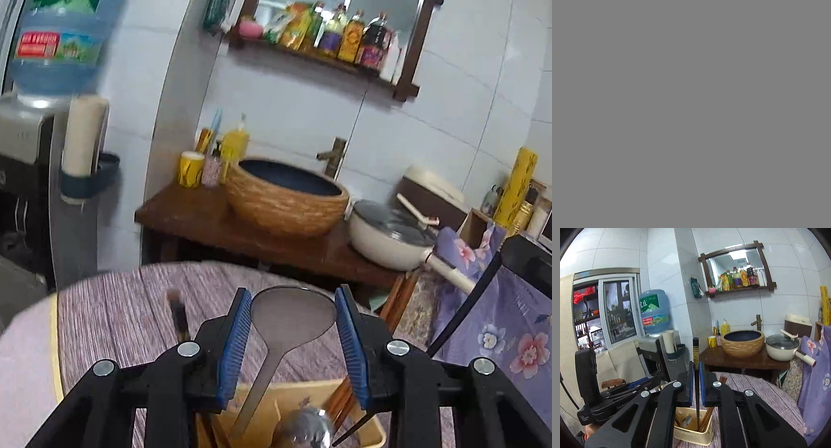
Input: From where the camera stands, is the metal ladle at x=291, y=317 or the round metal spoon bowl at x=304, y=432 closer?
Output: the metal ladle
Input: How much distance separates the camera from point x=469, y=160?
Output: Estimated at 107.7 centimeters.
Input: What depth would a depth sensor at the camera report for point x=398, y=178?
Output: Point x=398, y=178 sits about 112.7 centimeters away.
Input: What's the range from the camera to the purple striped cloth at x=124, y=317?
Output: I'd estimate 38.9 centimeters.
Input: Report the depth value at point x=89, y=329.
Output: Estimated at 34.0 centimeters.
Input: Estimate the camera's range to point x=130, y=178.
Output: It's about 75.1 centimeters away.
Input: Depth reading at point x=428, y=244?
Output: 75.0 centimeters, roughly.
